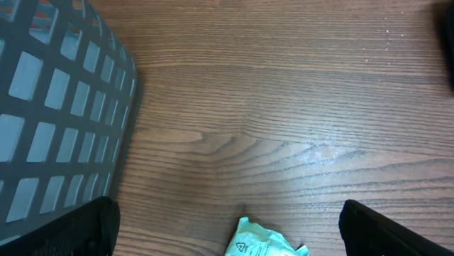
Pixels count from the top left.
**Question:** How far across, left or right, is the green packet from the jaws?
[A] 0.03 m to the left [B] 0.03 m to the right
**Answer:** [B]

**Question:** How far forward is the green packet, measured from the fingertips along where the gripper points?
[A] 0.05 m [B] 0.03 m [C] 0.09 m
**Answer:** [C]

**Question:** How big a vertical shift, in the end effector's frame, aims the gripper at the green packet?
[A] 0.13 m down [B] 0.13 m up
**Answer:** [A]

